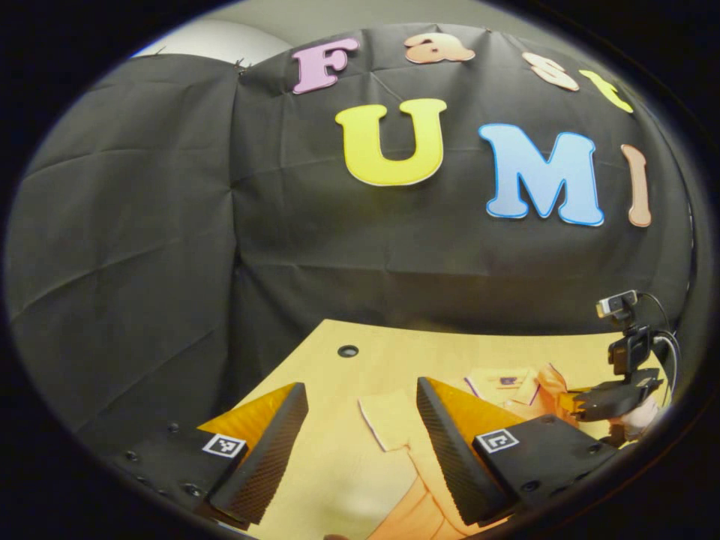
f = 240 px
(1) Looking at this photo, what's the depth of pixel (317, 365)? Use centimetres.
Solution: Roughly 55.4 centimetres from the viewpoint.
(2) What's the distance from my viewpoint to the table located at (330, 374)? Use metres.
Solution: The table located at (330, 374) sits about 0.520 metres away.
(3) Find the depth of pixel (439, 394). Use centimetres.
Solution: The depth is 11.5 centimetres.
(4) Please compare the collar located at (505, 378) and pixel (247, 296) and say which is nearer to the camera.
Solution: The collar located at (505, 378) is nearer the lens.
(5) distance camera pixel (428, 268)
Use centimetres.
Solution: 66.3 centimetres.
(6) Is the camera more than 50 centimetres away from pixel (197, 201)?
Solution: yes
